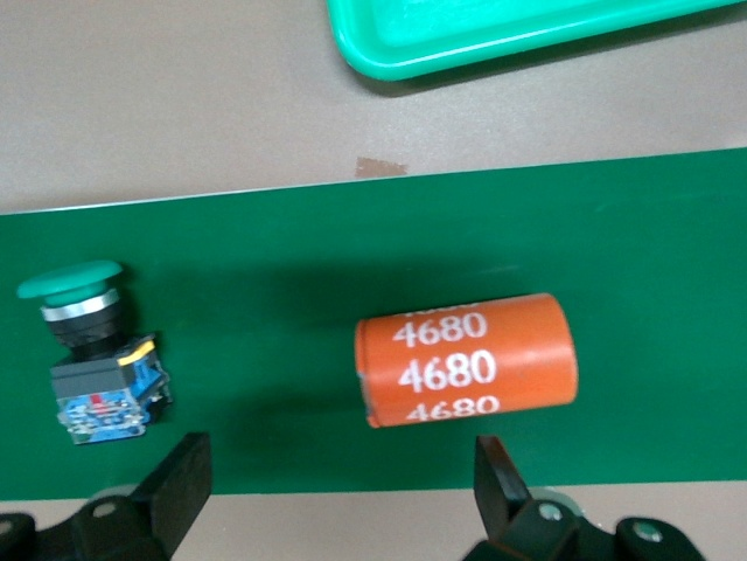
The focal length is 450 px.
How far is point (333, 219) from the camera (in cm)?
19.5
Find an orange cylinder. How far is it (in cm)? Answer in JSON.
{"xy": [496, 355], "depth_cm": 16.4}
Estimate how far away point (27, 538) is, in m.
0.098
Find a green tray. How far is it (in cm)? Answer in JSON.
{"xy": [390, 40], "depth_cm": 24.4}
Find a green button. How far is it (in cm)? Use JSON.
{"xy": [76, 283], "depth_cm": 18.7}
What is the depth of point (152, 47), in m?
0.257
